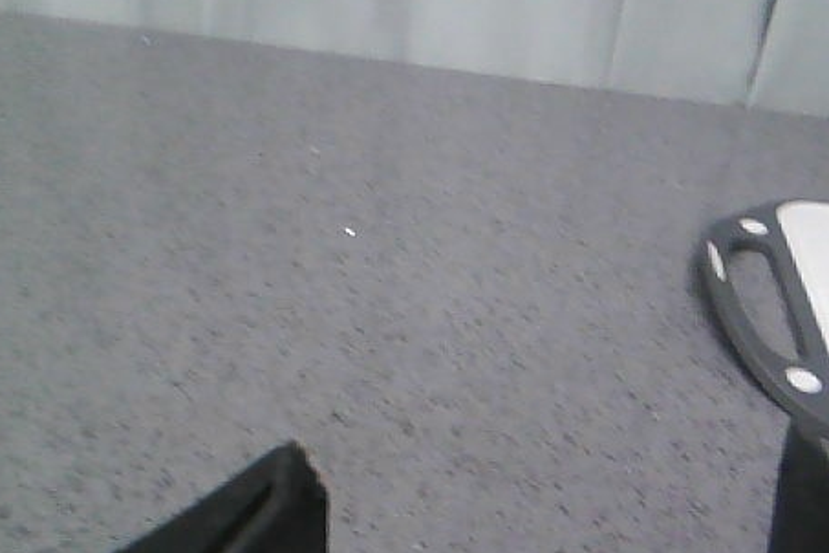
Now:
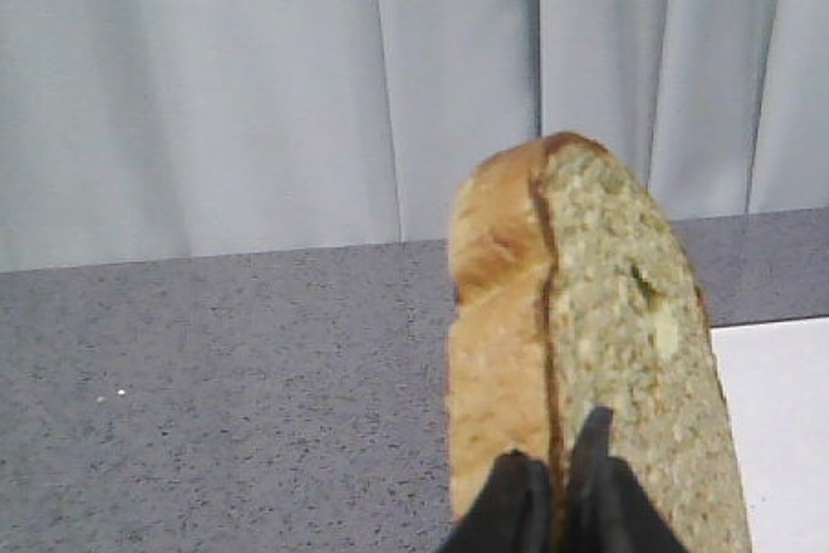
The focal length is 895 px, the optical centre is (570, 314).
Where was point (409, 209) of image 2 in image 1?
[620, 56]
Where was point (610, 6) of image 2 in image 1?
out of view
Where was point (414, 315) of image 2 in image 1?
[611, 148]
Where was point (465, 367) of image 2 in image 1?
moved
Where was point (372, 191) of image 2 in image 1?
[589, 29]
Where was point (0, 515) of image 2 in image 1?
[220, 216]
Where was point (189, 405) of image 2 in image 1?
[394, 172]
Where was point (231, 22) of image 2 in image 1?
out of view
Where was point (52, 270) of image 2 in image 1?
[281, 48]
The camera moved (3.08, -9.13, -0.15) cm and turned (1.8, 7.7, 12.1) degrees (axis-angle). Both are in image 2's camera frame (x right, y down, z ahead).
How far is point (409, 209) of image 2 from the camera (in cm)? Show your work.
Same point in image 1: (620, 56)
Lens distortion: small
With the camera's turn undone = (620, 56) rotated by (-1.8, -7.7, -12.1) degrees = (448, 93)
Parallax in y = 93 - 209 = -116 px
Pixels from centre = 93 - 314 = -221 px
Depth = (focal length * move down - pixels from centre * move ahead) / parallax = (895 * (-9.13) - (-221) * (-0.15)) / (-116) = (-8171.35 - 33.15) / (-116) = -8204.5 / (-116) = 70.7 cm
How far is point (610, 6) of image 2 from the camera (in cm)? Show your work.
Same point in image 1: out of view, so can't triangulate
Estimated depth ≈ 66.2 cm
